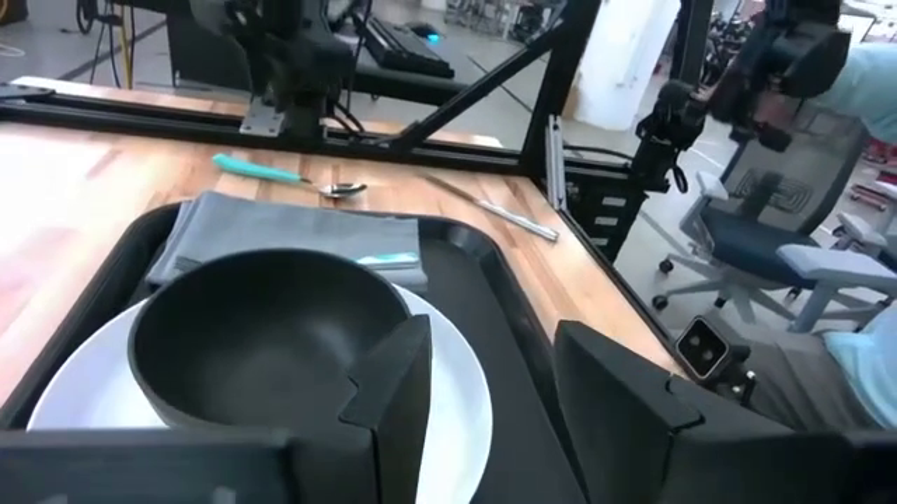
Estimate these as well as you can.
Would a move to the left bring the gripper in line with the grey cloth at (226, 224)? Answer: yes
What's the approach distance from the fingertips to the grey cloth at (226, 224)? Answer in a sentence. Answer: Looking down the gripper's axis, the fingertips are behind the grey cloth at (226, 224) by 34.4 centimetres.
